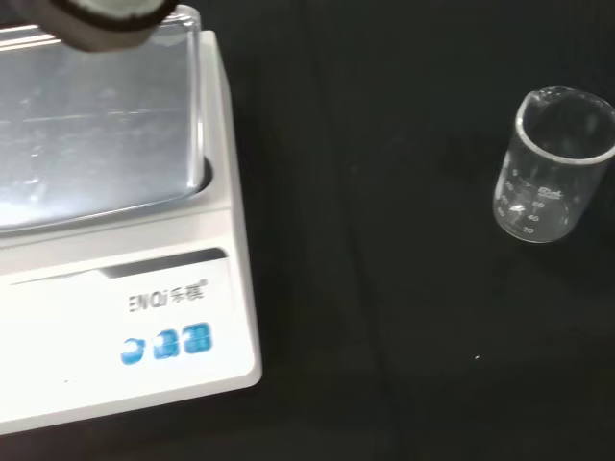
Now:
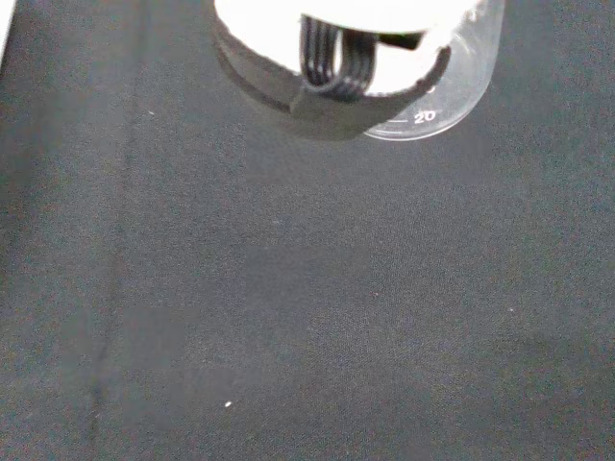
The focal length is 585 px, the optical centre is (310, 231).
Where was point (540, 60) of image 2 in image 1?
out of view
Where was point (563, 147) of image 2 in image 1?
out of view
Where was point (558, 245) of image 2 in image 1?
out of view
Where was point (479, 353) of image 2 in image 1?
out of view
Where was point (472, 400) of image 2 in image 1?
out of view
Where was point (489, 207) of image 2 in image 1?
out of view
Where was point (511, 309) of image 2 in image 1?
out of view
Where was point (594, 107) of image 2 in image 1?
out of view
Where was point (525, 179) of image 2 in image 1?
out of view
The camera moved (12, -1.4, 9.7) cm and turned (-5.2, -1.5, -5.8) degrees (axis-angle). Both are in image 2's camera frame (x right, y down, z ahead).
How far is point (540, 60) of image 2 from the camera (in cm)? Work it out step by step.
Match in image 1: out of view, so can't triangulate
Estimated depth ≈ 29.6 cm
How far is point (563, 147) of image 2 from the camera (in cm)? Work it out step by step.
Match in image 1: out of view, so can't triangulate
Estimated depth ≈ 27.1 cm
